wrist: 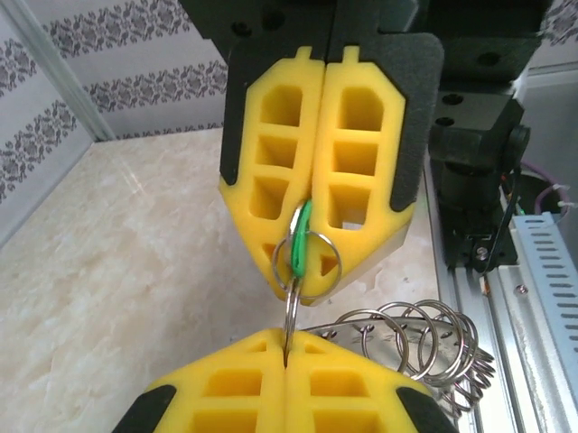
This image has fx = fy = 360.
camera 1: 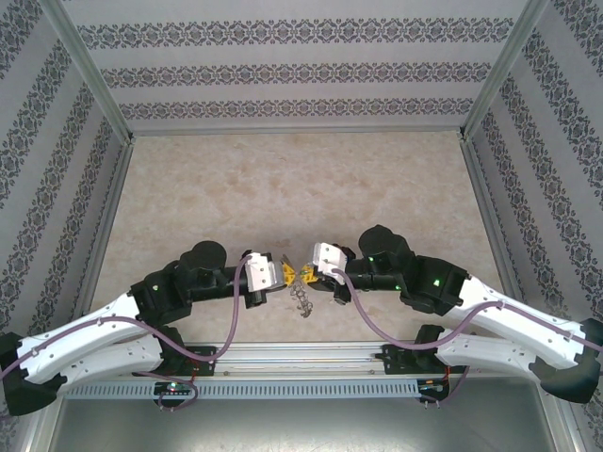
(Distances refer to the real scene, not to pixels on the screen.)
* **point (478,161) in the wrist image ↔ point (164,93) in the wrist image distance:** 26 inches.
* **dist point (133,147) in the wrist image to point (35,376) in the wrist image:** 19 inches.
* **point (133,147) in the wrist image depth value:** 30 inches.
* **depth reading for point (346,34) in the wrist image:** 3 inches.
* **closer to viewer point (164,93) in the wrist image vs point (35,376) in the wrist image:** Point (35,376) in the wrist image.
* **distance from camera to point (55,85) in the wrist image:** 31 inches.
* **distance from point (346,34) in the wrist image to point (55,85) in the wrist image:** 36 inches.
